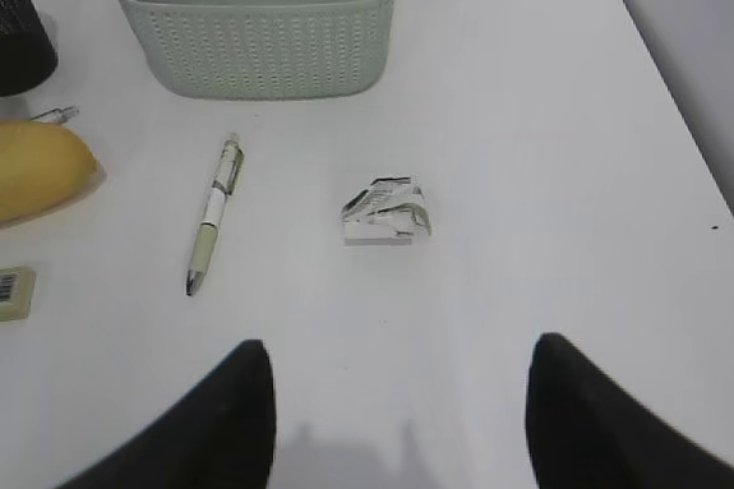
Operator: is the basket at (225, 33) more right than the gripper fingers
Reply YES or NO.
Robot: NO.
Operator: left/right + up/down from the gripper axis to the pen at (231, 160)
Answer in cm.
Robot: left: 12.0 / down: 5.5
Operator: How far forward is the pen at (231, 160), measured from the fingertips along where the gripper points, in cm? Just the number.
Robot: 34.8
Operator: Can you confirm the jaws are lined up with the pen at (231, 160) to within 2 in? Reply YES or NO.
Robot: NO.
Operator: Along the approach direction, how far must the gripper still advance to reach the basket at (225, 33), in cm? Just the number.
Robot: 37.7
